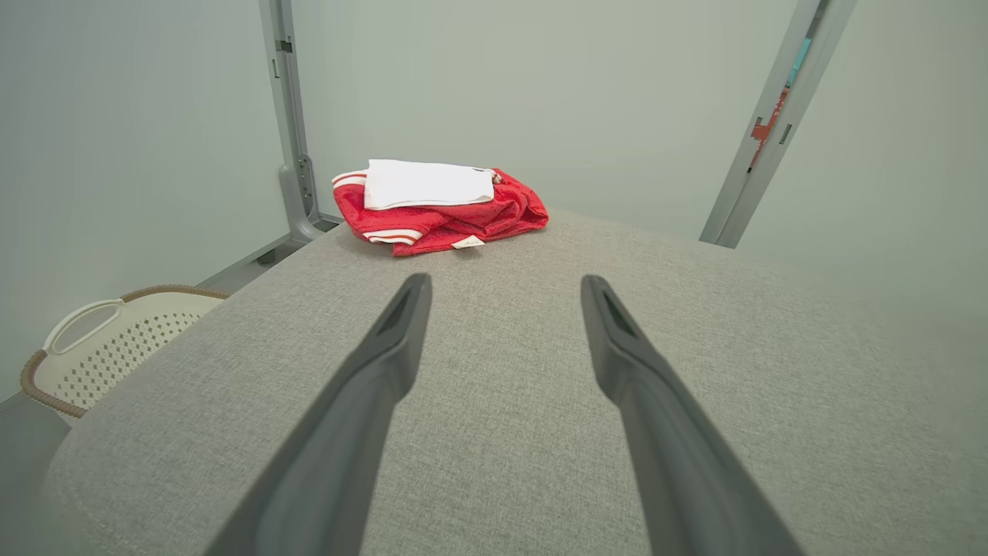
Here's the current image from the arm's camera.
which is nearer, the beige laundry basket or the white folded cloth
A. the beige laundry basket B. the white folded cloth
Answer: B. the white folded cloth
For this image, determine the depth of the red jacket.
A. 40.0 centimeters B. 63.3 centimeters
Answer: A. 40.0 centimeters
